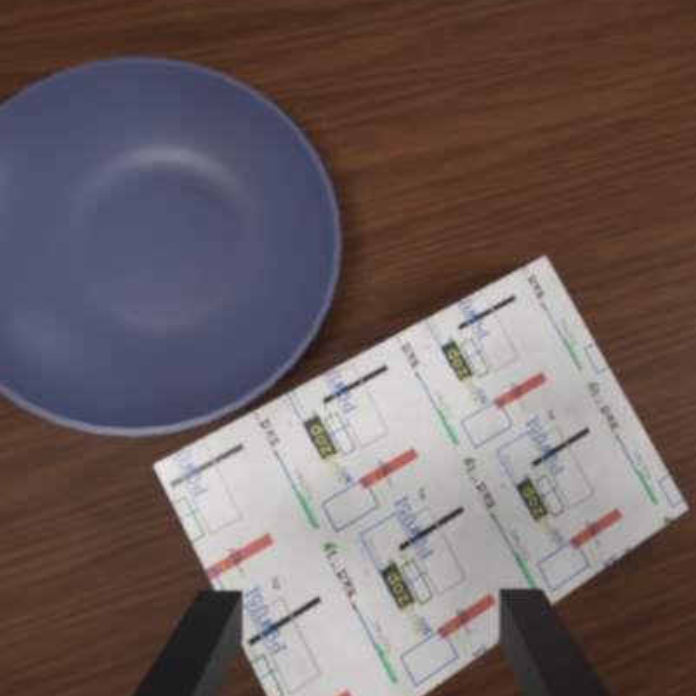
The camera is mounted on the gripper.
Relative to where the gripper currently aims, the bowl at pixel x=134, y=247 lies 4.7 in left and 4.8 in up.
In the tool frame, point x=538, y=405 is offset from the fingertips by 3.4 in right, 1.6 in up and 4.5 in forward.
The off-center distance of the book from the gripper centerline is 0.9 in right.
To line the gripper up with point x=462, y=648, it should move 1.7 in right and 2.7 in down.
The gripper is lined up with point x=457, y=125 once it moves 2.0 in right and 7.8 in up.
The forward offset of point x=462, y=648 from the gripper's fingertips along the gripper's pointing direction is 3.7 in.
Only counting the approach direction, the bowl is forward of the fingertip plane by 4.4 in.
